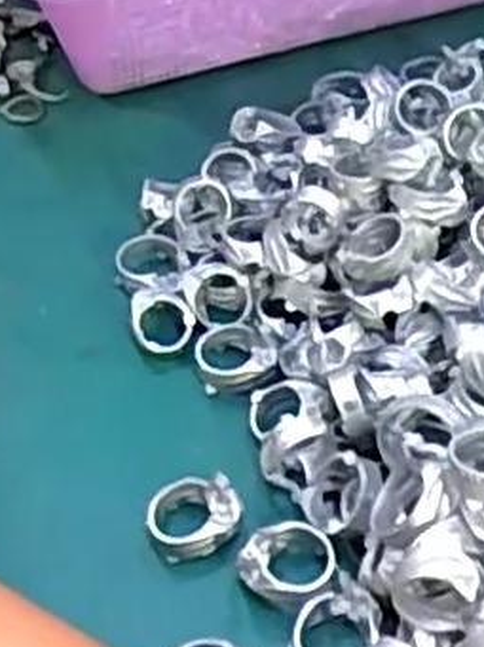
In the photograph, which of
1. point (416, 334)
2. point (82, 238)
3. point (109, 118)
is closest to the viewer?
point (416, 334)

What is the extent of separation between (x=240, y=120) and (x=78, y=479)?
16.8cm

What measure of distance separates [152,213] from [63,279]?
1.76 inches

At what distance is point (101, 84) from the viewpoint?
1.652ft

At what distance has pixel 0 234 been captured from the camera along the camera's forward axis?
1.496ft

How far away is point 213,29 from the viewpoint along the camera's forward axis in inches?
20.06

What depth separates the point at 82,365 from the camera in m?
0.409

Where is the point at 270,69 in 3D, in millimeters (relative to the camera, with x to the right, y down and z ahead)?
(14, -129, 530)

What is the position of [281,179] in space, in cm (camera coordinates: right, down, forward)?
(1.7, -6.1, 44.2)

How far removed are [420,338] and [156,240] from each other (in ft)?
0.388

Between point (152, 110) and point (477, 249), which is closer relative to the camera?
point (477, 249)

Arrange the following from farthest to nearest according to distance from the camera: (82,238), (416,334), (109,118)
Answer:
(109,118), (82,238), (416,334)

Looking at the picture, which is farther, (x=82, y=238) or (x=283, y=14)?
(x=283, y=14)

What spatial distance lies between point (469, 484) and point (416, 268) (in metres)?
0.101

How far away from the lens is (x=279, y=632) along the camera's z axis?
13.11 inches

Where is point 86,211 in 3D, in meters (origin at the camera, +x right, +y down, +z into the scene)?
(-0.067, -0.048, 0.458)

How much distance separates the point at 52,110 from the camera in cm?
50.2

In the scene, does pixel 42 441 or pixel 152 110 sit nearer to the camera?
pixel 42 441

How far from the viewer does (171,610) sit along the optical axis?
34.9cm

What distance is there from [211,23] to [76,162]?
0.099m

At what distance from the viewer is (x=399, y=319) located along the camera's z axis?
37.3 cm

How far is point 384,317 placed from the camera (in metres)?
0.375

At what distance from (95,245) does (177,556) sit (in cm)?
14.9
